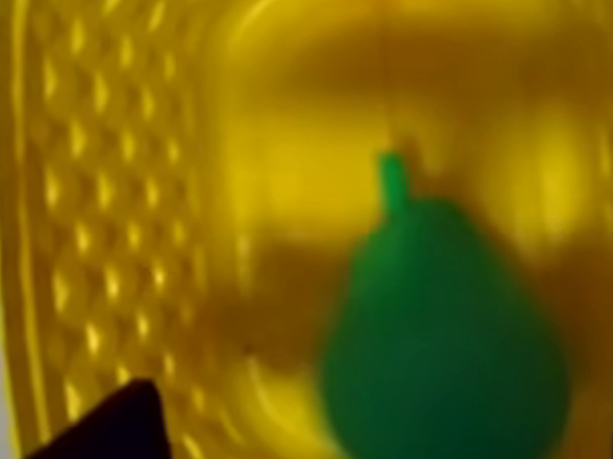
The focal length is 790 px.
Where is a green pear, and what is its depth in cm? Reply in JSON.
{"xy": [440, 373], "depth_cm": 25.2}
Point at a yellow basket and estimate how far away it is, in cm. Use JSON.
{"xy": [29, 149], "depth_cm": 17.9}
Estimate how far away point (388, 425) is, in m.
0.254
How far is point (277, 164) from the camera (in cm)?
26.4
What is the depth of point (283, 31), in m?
0.261
